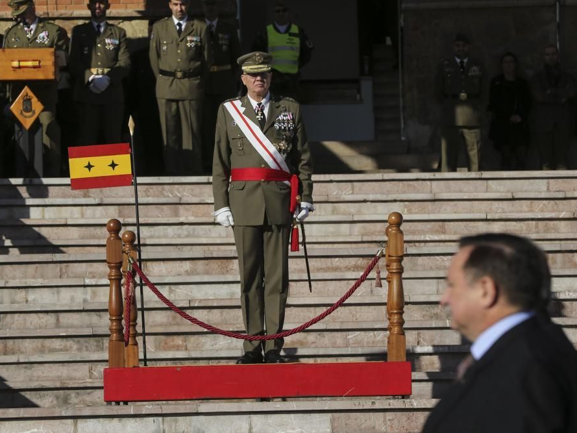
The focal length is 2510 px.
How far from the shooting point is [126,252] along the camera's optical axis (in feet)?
52.5

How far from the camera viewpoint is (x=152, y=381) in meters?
15.3

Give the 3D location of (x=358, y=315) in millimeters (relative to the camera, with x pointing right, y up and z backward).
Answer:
(514, -723, -18406)

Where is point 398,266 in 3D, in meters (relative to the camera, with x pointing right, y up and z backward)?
(0.69, -0.31, -15.63)

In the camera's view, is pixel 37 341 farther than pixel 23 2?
No

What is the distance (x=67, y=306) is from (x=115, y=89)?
711 cm

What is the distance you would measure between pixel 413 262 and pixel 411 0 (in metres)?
11.0

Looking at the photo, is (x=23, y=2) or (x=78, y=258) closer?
(x=78, y=258)

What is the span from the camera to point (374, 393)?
50.3ft

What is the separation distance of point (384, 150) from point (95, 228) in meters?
7.96

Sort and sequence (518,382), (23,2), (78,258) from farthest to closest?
1. (23,2)
2. (78,258)
3. (518,382)

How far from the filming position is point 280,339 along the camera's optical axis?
637 inches

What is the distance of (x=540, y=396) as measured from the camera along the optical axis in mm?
5672

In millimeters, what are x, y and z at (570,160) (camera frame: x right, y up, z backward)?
(3281, 658, -29250)

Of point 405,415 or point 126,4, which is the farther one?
point 126,4

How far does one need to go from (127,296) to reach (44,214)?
5.95 meters

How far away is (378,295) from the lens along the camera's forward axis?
61.2 ft

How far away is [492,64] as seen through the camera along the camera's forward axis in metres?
29.9

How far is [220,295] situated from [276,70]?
8.07 m

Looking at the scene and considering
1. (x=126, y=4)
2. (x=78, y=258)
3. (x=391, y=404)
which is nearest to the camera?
(x=391, y=404)

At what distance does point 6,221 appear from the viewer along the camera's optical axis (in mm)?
21343

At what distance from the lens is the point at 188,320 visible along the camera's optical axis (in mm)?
17250

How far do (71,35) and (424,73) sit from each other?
16.9 feet
